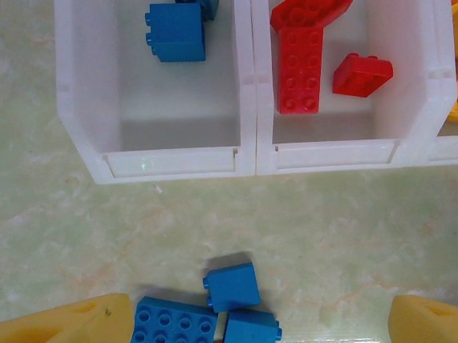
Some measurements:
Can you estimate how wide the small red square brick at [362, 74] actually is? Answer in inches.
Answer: ~1.8 in
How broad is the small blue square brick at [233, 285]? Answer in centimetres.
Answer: ~3.9 cm
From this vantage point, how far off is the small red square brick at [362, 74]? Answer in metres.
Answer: ~0.237 m
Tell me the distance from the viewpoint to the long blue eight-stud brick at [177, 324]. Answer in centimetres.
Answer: ~24.6 cm
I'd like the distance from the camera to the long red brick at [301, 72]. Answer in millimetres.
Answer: ~252 mm
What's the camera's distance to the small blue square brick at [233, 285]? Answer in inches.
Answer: ~10.0 in
